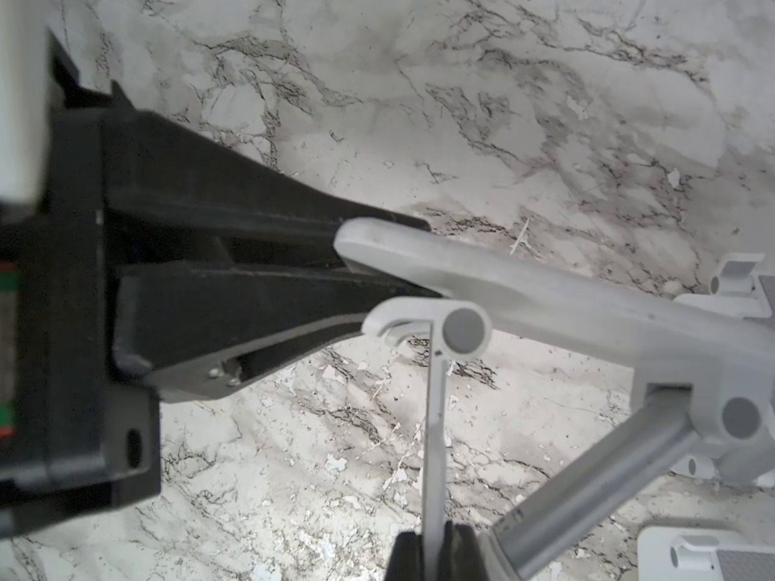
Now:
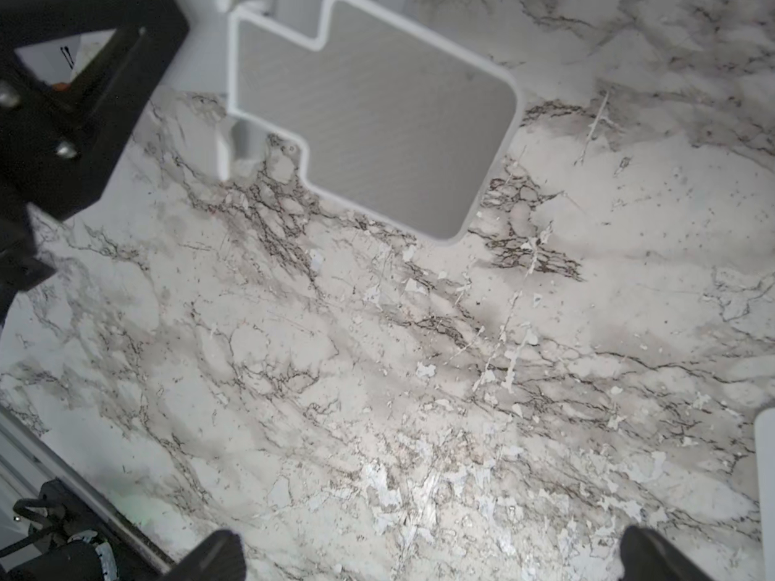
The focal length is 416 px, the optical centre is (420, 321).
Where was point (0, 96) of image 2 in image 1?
moved
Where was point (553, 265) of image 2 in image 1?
[470, 370]
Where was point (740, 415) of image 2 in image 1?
[626, 530]
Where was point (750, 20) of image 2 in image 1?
[643, 183]
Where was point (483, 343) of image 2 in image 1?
[398, 440]
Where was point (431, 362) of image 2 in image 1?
[342, 456]
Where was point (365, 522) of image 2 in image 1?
out of view
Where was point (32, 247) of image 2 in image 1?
moved
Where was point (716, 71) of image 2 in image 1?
[617, 220]
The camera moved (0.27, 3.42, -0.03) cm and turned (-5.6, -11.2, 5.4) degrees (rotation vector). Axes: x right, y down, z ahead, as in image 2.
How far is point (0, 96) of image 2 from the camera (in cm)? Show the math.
In image 1: it moved, so can't triangulate
Estimated depth ≈ 12.1 cm
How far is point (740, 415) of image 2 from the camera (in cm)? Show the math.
In image 1: (626, 530)
Lens distortion: small, but non-square pixels can throw off triangulation
Estimated depth ≈ 25.4 cm
